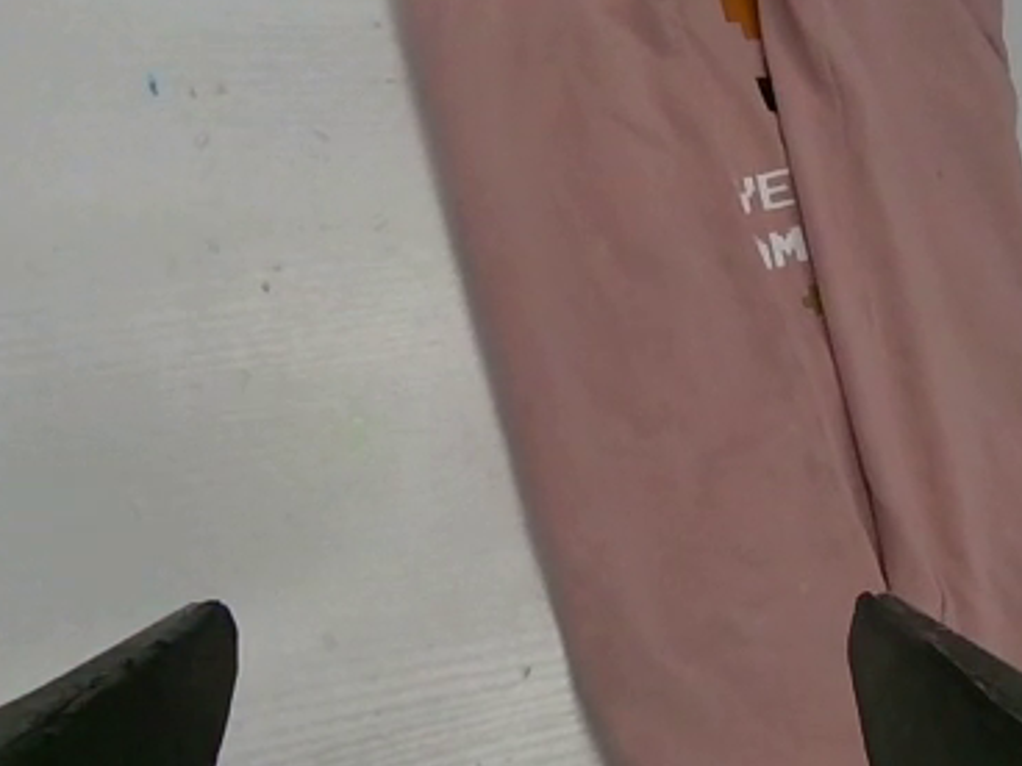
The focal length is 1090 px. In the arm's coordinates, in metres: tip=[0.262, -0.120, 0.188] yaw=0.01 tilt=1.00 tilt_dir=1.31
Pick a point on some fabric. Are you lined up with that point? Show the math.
Fabric: at (767, 331)
Going straight down, the gripper lands at: (321, 572)
Error right in the image ≈ 0.149 m
Error up in the image ≈ 0.083 m
Image right, in the arm's axes = (cos(yaw), sin(yaw)) = (cos(0.01), sin(0.01)) = (1.000, 0.010)
Image up, in the arm's axes = (-sin(yaw), cos(yaw)) = (-0.010, 1.000)
Move = error right × image right + error up × image up = 0.149 × (1.000, 0.010) + 0.083 × (-0.010, 1.000) = (0.148, 0.084) m
Target = tip + move = (0.262, -0.120) + (0.148, 0.084) = (0.410, -0.036) m
Distance to move = √(0.148² + 0.084²) = 0.170 m
Lined up (within 0.02 m)? 0.170 ≥ 0.02, so no
